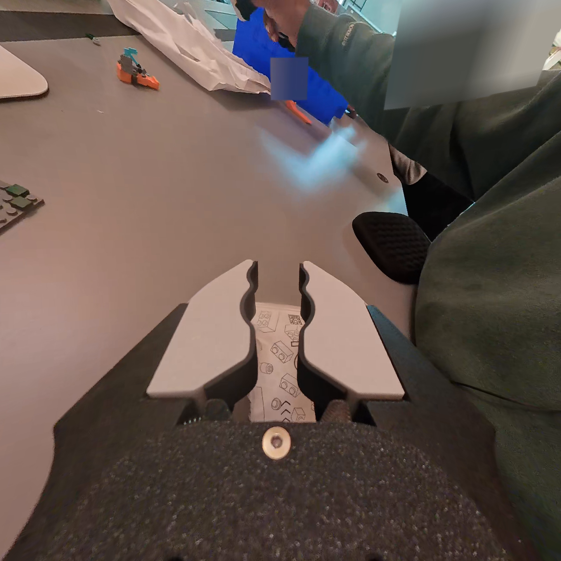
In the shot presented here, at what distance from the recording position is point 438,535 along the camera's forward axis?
0.038 meters

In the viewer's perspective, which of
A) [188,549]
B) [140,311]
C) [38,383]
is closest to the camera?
[188,549]

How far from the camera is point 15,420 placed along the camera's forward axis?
10.9 cm

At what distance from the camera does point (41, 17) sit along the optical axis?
0.283 meters

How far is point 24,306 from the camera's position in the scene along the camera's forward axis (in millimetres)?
132

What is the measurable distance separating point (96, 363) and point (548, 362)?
308 millimetres

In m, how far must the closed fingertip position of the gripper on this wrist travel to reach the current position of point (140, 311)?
0.099

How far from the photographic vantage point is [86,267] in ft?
0.519

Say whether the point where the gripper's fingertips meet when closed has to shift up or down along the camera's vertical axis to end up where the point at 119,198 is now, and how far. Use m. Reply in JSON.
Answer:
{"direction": "up", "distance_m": 0.060}

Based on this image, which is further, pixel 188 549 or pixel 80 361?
pixel 80 361

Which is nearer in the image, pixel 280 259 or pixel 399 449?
pixel 399 449

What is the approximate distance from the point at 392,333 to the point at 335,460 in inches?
1.90

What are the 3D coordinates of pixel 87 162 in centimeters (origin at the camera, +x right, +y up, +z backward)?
(-16.6, 10.1, -20.3)

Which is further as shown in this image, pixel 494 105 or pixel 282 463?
pixel 494 105

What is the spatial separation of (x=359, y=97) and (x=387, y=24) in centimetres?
586.1

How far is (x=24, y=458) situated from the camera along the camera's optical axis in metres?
0.104

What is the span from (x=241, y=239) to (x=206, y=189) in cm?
7.2

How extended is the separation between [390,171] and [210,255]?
59.5cm

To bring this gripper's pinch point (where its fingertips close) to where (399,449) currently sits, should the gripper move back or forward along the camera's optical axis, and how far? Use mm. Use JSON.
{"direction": "back", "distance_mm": 95}

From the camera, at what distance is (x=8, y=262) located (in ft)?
0.459

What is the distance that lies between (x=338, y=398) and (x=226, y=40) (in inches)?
34.26

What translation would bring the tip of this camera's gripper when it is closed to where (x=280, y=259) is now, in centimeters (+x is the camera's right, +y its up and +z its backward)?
(0.1, 1.3, -10.5)

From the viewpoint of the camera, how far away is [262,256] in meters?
0.239

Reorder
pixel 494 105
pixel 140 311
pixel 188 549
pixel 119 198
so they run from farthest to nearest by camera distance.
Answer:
pixel 494 105 → pixel 119 198 → pixel 140 311 → pixel 188 549

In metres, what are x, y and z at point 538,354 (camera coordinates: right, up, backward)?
(0.200, -0.057, -0.182)

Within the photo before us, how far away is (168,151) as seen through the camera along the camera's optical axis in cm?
25.9

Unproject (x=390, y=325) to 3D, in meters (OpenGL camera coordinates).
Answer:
(0.040, -0.016, -0.085)
